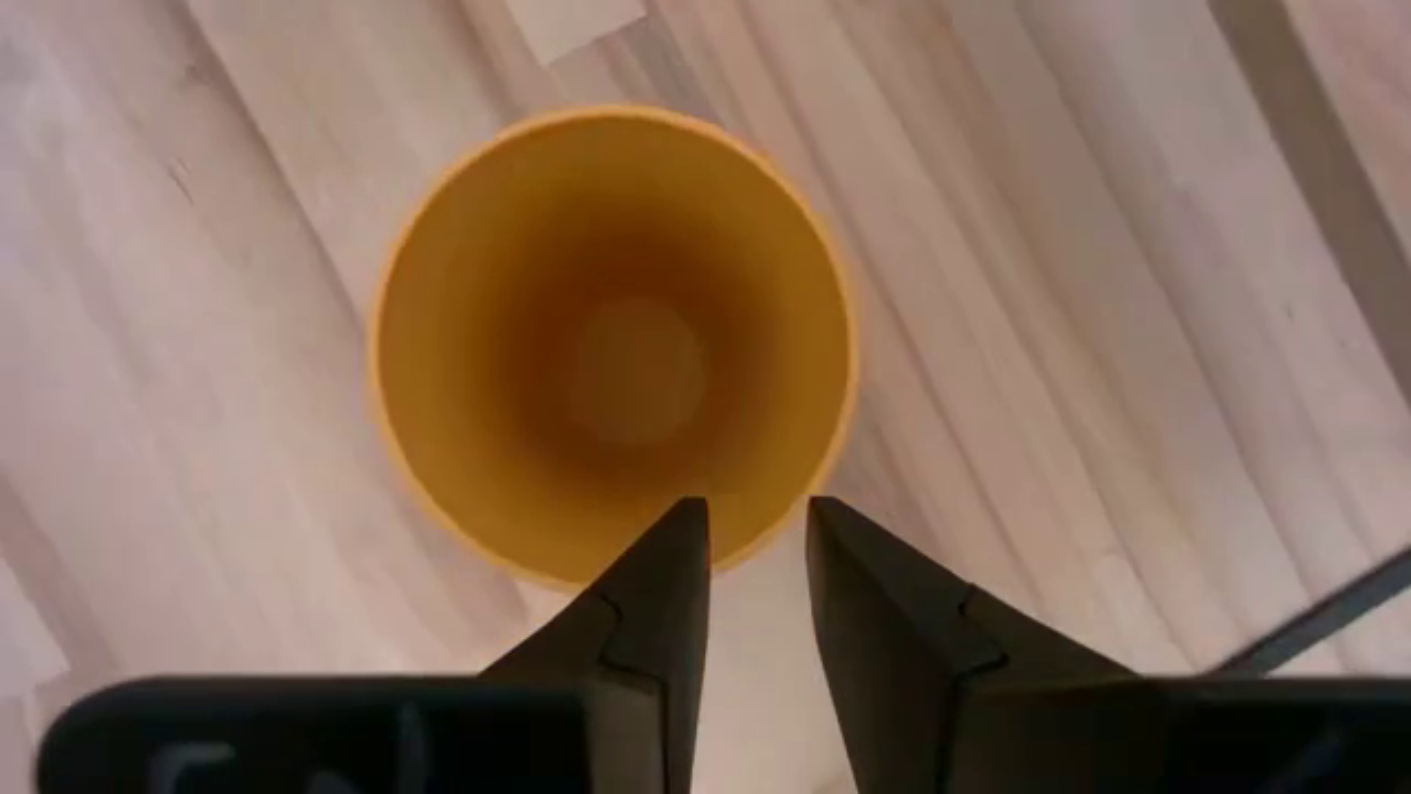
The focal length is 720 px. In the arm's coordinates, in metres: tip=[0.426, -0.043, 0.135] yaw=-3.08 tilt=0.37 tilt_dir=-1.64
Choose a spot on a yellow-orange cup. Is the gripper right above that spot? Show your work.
Yellow-orange cup: pixel (611, 342)
Going straight down, the gripper lands at: (751, 503)
Offset right in the picture ≈ -0.034 m
Offset up in the picture ≈ 0.039 m
Picture right, in the arm's axes = (cos(yaw), sin(yaw)) = (cos(-3.08), sin(-3.08)) = (-0.998, -0.062)
Picture up, in the arm's axes = (-sin(yaw), cos(yaw)) = (0.062, -0.998)
Move = offset right × picture right + offset up × picture up = -0.034 × (-0.998, -0.062) + 0.039 × (0.062, -0.998) = (0.036, -0.037) m
Goal = tip + move = (0.426, -0.043) + (0.036, -0.037) = (0.462, -0.080) m
Length of the move = √(0.036² + (-0.037)²) = 0.052 m
Lined up (within 0.02 m)? 0.052 ≥ 0.02, so no
